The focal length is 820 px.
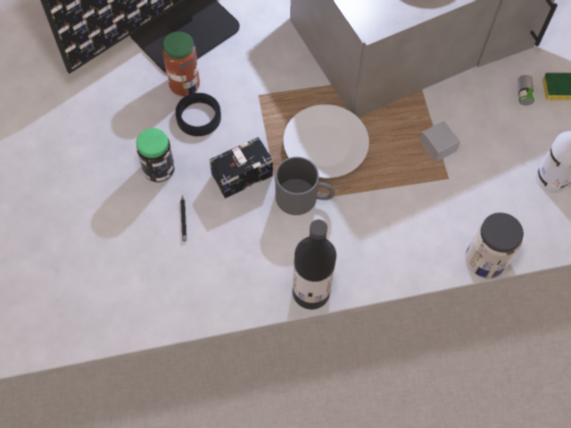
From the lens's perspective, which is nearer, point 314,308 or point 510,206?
point 314,308

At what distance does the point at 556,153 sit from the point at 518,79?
0.909 feet

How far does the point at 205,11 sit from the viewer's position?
1944 mm

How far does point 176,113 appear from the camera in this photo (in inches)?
70.85

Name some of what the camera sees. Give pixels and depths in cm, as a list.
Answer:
- battery (525, 90): 182.9 cm
- bottle (313, 267): 145.3 cm

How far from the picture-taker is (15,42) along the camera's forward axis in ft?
6.261

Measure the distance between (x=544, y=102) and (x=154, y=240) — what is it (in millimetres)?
920

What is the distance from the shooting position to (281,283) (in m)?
1.653

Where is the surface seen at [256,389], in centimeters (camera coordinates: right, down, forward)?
(-8.1, 49.1, 230.9)

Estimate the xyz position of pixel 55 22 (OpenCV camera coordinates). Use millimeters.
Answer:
(-448, -373, 1605)

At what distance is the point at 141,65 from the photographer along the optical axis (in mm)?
1884

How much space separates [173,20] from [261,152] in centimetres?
41.4

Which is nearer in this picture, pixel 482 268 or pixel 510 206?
pixel 482 268

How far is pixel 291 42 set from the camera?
1.919 m

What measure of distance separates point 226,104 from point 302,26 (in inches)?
10.08

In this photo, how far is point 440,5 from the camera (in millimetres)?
1640

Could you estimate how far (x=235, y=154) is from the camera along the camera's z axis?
1702 mm

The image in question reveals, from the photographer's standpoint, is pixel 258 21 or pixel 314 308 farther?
pixel 258 21
